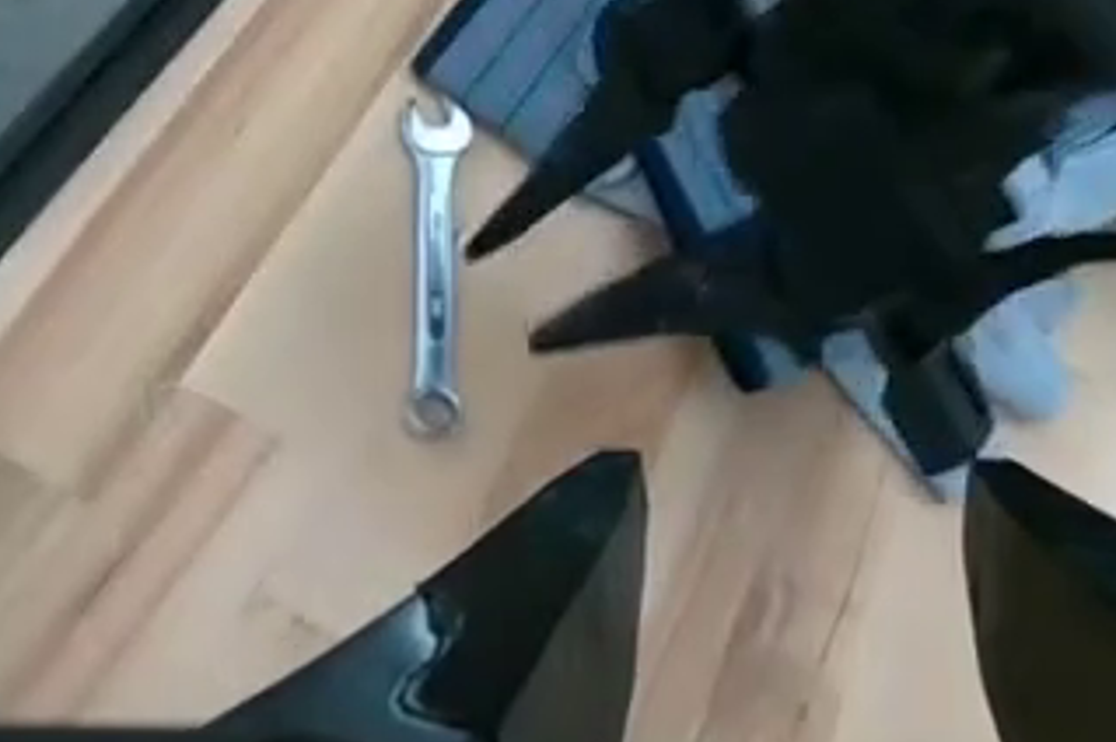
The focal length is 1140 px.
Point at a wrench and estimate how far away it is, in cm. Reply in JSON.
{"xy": [435, 141], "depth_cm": 35.6}
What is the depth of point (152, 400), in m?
0.296
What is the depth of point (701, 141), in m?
0.381
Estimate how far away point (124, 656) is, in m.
0.273
